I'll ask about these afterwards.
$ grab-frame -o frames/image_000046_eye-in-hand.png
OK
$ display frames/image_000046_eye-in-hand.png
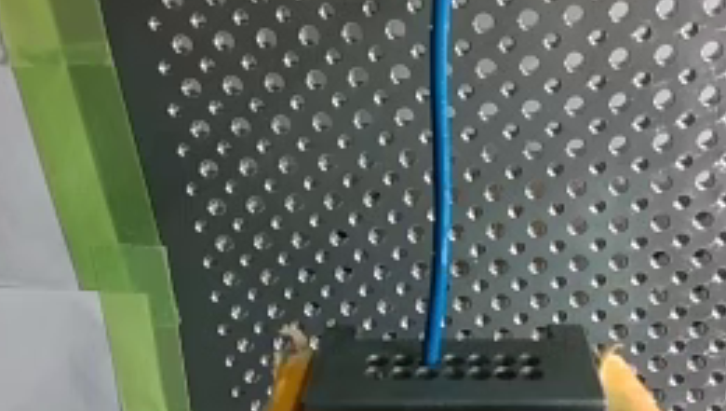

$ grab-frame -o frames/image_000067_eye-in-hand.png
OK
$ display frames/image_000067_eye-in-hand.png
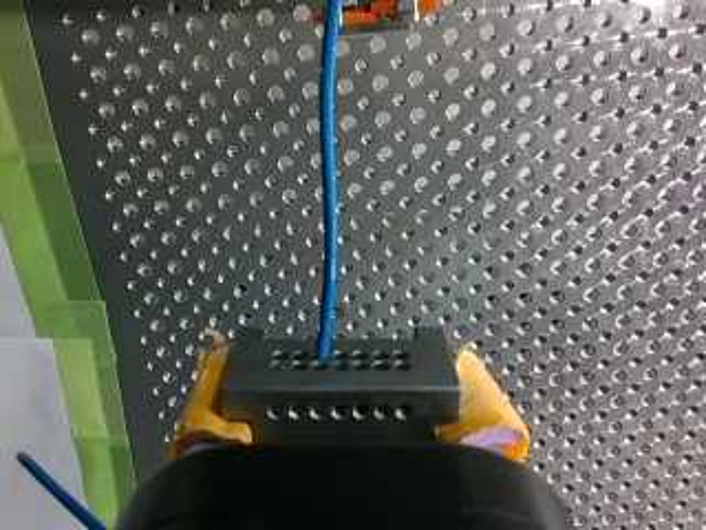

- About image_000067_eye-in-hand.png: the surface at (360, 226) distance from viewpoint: 16.2 inches
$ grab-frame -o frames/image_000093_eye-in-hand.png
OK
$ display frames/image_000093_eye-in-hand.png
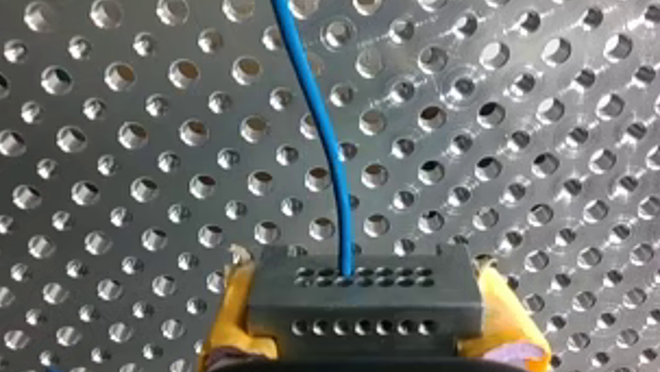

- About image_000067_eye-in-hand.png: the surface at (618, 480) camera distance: 18.7 inches
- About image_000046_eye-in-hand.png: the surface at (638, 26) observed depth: 14.6 inches
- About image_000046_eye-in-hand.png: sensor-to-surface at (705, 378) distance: 16.8 inches
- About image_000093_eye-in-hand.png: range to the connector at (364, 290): 4.7 inches
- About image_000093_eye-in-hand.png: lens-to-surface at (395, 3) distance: 8.1 inches
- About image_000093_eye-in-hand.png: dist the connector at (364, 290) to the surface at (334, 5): 4.5 inches
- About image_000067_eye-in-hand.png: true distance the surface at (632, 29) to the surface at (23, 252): 15.1 inches
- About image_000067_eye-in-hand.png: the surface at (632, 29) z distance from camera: 14.4 inches
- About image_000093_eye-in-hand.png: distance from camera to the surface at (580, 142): 9.0 inches
